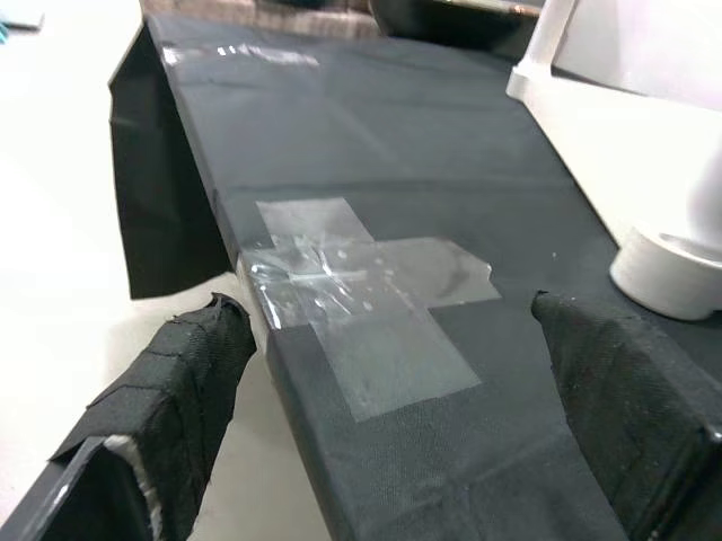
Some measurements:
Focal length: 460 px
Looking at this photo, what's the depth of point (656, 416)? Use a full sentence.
The estimated depth of point (656, 416) from the camera is 6.7 cm.
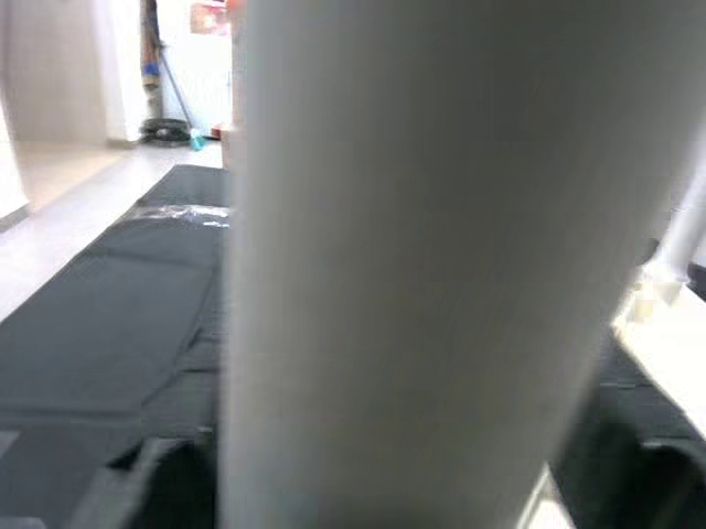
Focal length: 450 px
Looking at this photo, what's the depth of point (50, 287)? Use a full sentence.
The estimated depth of point (50, 287) from the camera is 41.6 cm.
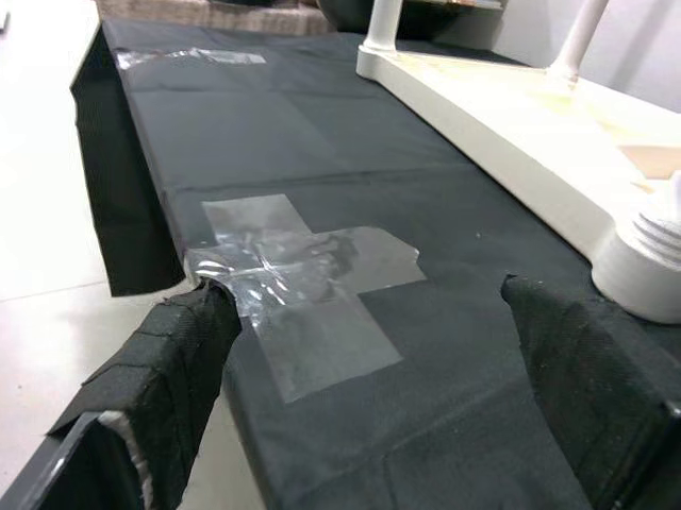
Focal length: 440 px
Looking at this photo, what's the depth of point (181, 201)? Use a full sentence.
The estimated depth of point (181, 201) from the camera is 28.3 cm.
